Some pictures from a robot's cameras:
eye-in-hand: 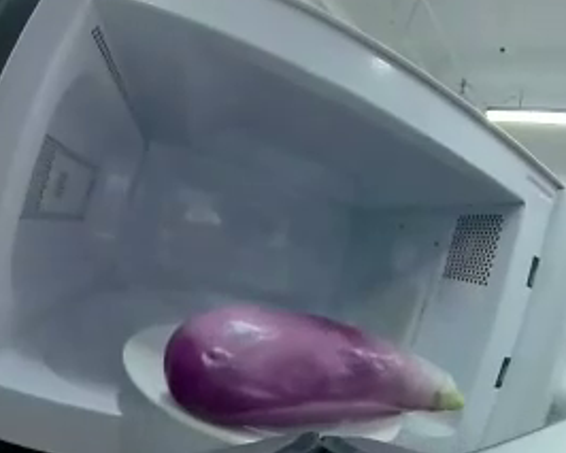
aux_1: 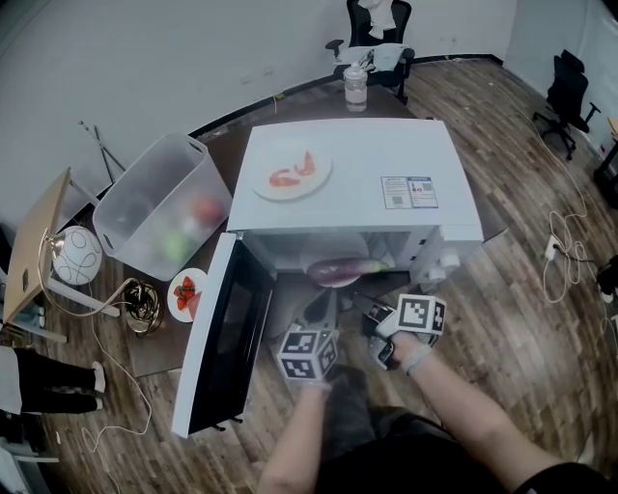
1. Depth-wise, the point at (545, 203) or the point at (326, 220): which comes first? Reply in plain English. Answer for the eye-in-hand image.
Between the point at (326, 220) and the point at (545, 203), the nearer to the camera turns out to be the point at (545, 203).
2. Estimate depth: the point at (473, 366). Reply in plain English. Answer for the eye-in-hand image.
The range from the camera to the point at (473, 366) is 183 millimetres.
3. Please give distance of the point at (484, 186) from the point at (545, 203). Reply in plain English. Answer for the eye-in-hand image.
The estimated distance from the point at (545, 203) to the point at (484, 186) is 61 millimetres.
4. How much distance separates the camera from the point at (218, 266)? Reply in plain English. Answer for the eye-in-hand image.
The picture puts the point at (218, 266) at a depth of 393 millimetres.
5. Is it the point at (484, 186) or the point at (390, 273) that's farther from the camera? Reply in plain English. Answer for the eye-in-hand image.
Of the point at (484, 186) and the point at (390, 273), the more remote from the camera is the point at (390, 273).
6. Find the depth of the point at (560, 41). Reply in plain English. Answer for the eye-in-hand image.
Measured from the camera, the point at (560, 41) is 2254 millimetres away.
